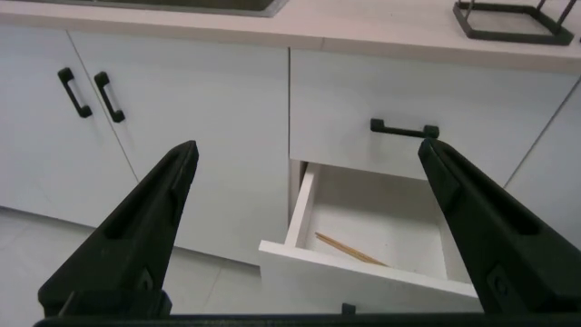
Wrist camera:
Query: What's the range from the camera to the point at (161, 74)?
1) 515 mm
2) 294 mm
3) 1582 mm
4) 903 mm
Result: 1
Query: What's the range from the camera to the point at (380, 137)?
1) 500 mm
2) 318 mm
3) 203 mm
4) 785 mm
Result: 1
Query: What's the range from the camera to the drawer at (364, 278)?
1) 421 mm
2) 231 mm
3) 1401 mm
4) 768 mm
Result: 1
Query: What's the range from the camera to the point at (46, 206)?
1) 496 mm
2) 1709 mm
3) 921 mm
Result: 3
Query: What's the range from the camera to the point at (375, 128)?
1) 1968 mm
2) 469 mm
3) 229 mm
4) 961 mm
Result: 2
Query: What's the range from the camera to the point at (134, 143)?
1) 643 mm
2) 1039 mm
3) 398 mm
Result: 1
